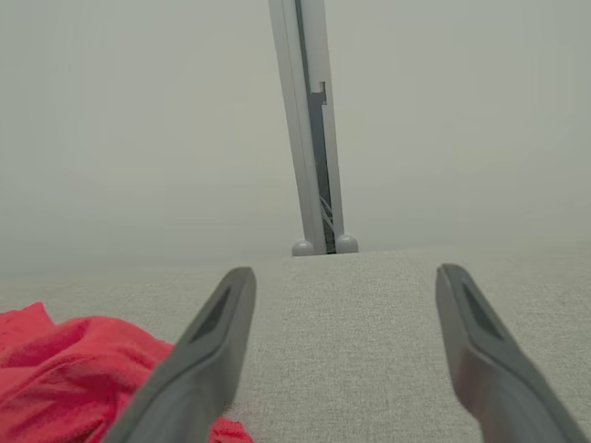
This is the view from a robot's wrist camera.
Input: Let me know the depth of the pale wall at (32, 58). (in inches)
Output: I'd say 27.5in.
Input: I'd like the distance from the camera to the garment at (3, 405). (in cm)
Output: Around 16.8cm.
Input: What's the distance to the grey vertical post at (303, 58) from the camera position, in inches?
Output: The camera is 26.9in from the grey vertical post at (303, 58).
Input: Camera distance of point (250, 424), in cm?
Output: Around 27.9cm.
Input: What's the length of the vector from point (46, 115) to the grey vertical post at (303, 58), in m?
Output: I'd say 0.404m.
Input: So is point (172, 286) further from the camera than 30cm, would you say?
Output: Yes
